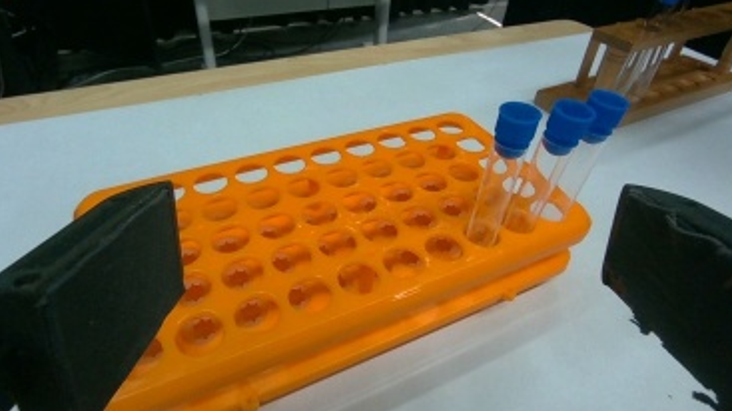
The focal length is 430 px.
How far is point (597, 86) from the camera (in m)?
0.373
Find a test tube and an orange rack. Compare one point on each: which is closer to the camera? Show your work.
Test tube: at (519, 116), depth ≈ 17.0 cm
Orange rack: at (334, 266), depth ≈ 19.2 cm
Compare the depths: 17.0 < 19.2
Closer: test tube
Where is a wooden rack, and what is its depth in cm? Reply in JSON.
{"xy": [691, 78], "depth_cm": 45.0}
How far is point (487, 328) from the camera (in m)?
0.227
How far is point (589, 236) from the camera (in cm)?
28.4
